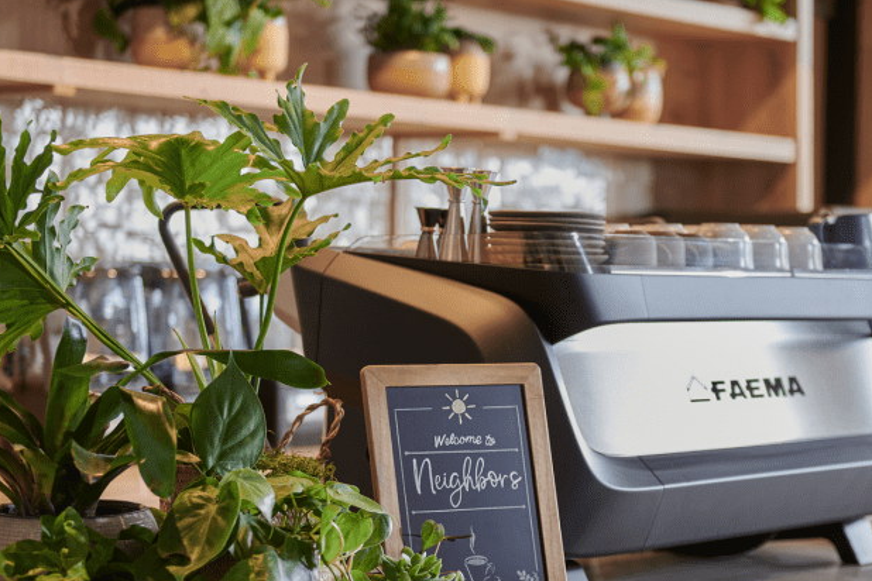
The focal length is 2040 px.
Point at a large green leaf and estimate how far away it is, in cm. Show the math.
Position in the image: (177, 168)
Edges: (55, 148), (267, 176)
Span in the image = sqrt((267 - 55)^2 + (176 - 148)^2) = 214 px
Actual span ≈ 20.5 cm
Depth = focal length * actual span / span in the image = 2040 * 20.5 / 214 = 195.4 cm
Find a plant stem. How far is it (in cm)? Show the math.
Position in the image: (278, 272)
Edges: (257, 350), (299, 198)
Span in the image = sqrt((299 - 257)^2 + (350 - 198)^2) = 158 px
Actual span ≈ 15.8 cm
Depth = focal length * actual span / span in the image = 2040 * 15.8 / 158 = 204.0 cm
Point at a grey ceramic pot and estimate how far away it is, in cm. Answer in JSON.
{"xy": [30, 528], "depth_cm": 201.5}
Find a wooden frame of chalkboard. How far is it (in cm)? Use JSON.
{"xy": [466, 487], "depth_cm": 220.7}
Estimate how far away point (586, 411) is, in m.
2.414
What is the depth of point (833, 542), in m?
2.765
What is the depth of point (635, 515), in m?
2.391
